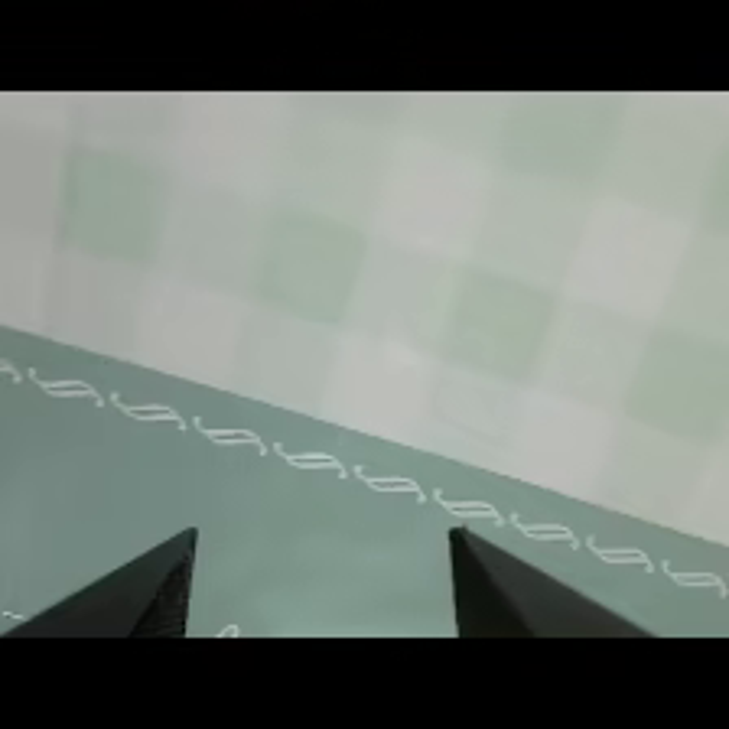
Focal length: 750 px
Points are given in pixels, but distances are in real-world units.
Prompt: Give me the direct distance from the point at (245, 304) to the point at (629, 528). Round it.
Response: Approx. 8 inches.

Prompt: What's the range from the camera to the point at (245, 304)? Round it.
Response: Approx. 12 inches.

Prompt: what is distance of the point at (444, 281) to the camera
Round it.
Response: Approx. 12 inches.

Prompt: Distance from the point at (297, 584) to the point at (444, 281)? Round it.
Response: Approx. 6 inches.

Prompt: I want to know how far the point at (463, 216) is from the camera. Round it.
Response: Approx. 12 inches.

Prompt: How far does the camera sit from the point at (297, 584)? Round it.
Response: Approx. 13 inches.

Prompt: camera to the point at (629, 528) distance pls
Round it.
Response: Approx. 13 inches.

Prompt: Measure the point at (463, 216) to the point at (125, 239), straight line. Round it.
Response: Approx. 5 inches.

